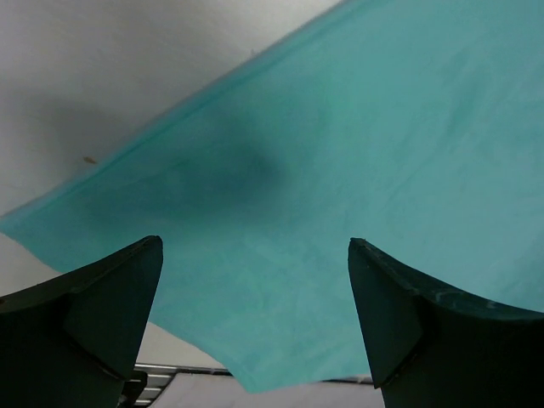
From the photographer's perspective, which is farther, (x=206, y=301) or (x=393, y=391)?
(x=206, y=301)

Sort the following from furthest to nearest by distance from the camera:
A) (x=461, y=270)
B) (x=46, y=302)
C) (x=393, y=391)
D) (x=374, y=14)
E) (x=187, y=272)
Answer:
1. (x=461, y=270)
2. (x=187, y=272)
3. (x=374, y=14)
4. (x=393, y=391)
5. (x=46, y=302)

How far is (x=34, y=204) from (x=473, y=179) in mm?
290

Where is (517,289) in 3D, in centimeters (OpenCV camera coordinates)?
(27.7, 9.0, 36.3)

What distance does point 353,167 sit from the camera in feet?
0.702

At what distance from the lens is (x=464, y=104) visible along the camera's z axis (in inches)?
7.85

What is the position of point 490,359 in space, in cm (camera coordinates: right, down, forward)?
(3.8, 2.6, 5.6)

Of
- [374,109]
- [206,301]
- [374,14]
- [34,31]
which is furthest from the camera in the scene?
[206,301]

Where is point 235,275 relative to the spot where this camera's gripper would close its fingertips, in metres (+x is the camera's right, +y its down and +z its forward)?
(-0.018, 0.036, 0.110)

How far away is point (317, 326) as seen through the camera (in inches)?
13.08

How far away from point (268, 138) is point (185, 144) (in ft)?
0.150

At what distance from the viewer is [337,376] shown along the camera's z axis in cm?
41.0

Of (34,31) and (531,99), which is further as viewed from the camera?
(531,99)

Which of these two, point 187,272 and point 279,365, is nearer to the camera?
point 187,272

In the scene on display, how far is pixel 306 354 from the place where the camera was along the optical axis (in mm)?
363

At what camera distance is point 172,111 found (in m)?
0.170

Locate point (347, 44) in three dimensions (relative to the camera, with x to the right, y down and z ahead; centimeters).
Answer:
(4.1, -8.1, 16.5)

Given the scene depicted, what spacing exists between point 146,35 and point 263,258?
0.541 ft

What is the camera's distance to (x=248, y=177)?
0.668ft

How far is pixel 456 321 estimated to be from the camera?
0.208 feet

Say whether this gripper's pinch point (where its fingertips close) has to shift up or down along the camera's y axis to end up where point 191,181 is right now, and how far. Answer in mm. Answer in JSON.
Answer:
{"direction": "up", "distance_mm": 32}

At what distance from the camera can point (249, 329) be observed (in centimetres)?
31.1

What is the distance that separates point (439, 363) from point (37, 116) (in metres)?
0.188

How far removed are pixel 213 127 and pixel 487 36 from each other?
0.153m

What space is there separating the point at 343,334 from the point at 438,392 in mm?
297

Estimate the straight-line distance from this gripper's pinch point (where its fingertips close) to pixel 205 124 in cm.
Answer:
7.2

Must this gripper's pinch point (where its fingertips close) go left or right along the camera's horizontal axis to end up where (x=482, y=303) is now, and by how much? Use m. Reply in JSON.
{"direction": "right", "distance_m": 0.055}
